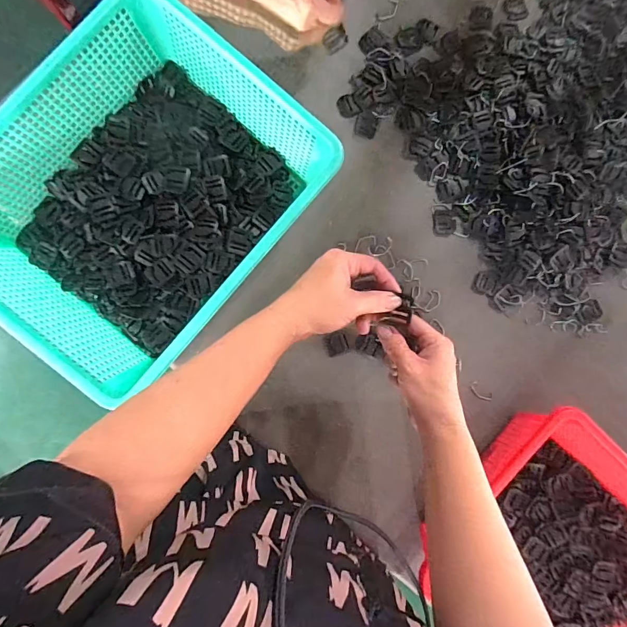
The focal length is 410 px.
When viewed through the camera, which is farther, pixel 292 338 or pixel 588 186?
pixel 588 186

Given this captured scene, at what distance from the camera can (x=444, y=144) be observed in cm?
56.3

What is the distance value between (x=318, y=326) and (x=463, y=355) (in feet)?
1.015

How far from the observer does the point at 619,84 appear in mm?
563

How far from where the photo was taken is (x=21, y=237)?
541 millimetres

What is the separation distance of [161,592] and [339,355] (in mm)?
408

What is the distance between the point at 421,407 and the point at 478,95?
17.86 inches

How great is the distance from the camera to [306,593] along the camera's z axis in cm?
23.6

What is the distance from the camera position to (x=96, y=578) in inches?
8.60

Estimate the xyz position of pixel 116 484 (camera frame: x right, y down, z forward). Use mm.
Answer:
(-131, 114, 286)

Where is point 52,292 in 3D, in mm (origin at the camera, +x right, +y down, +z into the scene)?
(-325, -28, 523)

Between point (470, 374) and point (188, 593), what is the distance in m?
0.479

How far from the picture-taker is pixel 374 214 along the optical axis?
1.885 feet

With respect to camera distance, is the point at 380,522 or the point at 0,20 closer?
the point at 380,522

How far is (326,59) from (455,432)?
1.709 ft

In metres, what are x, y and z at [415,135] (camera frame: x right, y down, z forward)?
(0.147, -0.254, 0.567)

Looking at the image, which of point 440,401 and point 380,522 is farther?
point 380,522

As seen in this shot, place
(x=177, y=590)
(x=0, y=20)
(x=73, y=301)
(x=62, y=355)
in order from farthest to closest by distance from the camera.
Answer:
(x=0, y=20)
(x=73, y=301)
(x=62, y=355)
(x=177, y=590)

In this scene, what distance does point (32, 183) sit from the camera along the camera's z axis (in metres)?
0.513

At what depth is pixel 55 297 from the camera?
1.704 ft

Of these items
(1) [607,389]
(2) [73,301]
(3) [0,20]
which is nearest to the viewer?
(2) [73,301]

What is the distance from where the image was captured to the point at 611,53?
0.569 m

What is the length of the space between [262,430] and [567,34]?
28.09 inches
